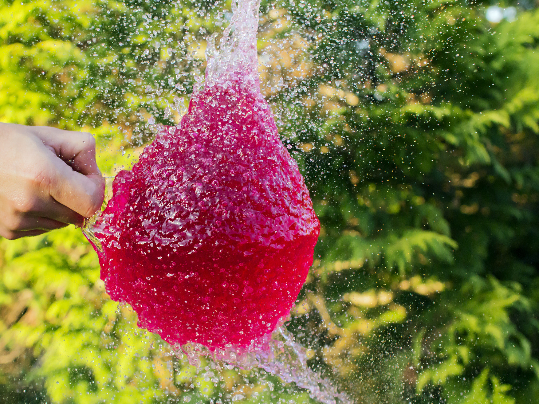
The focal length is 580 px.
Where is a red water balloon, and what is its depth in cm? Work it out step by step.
Position in the image: (212, 224)
Edges: (185, 343), (242, 71)
Span in pixels = √((242 - 185)² + (343 - 71)²) = 278 px
Physical span ≈ 20.0 cm
Depth = focal length · physical span / span in pixels = 580 · 20.0 / 278 = 41.7 cm
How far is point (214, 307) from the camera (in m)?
0.416
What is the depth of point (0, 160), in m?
0.452
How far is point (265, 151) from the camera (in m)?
0.434
